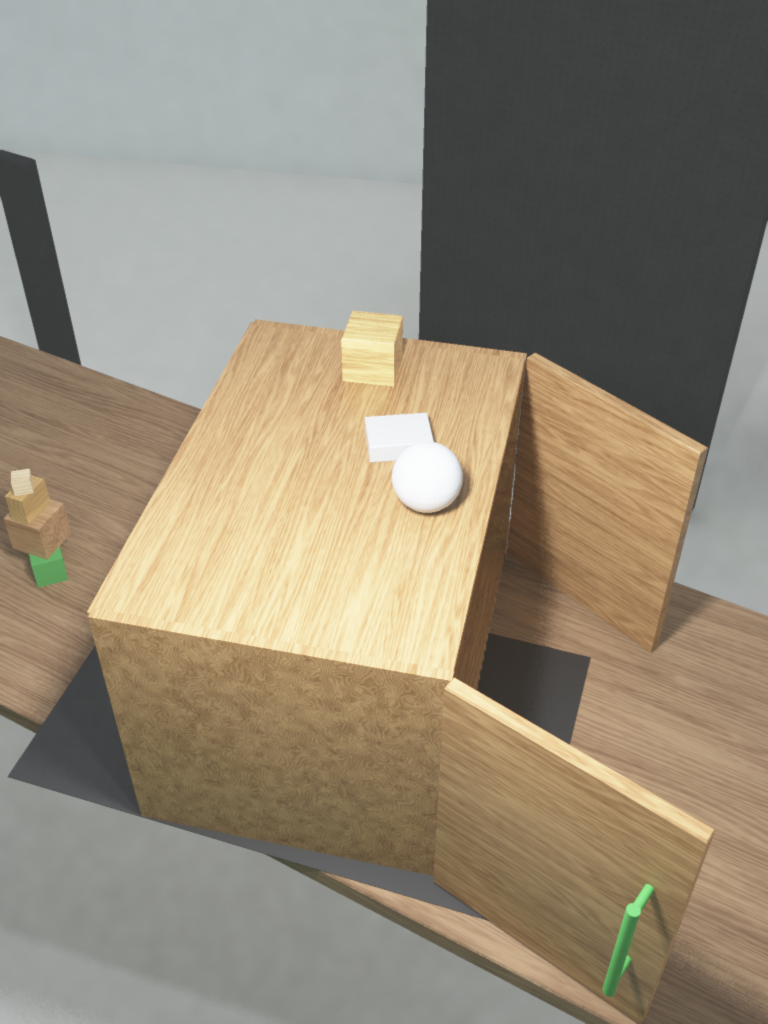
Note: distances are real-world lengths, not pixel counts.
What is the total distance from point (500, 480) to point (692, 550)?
56.35 inches

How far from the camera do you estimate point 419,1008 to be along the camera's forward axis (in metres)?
1.873

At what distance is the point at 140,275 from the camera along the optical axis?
11.823 feet

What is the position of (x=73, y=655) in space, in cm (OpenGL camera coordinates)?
(-37.4, -17.3, -134.5)

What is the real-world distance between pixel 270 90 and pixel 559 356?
6.248 feet

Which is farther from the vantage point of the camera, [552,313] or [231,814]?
[552,313]

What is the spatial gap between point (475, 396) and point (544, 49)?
1289mm

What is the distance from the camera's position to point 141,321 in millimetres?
3406

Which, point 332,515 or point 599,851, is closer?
point 599,851

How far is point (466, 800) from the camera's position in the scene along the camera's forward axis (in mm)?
991

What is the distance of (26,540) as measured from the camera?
55.11 inches

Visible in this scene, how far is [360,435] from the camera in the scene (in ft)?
3.784

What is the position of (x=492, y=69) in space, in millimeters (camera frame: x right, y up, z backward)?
(221, 903, -2279)

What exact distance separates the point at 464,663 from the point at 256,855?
37.43 inches

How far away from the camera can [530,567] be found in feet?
4.735

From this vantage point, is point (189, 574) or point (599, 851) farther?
point (189, 574)

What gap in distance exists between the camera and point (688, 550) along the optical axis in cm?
267.5
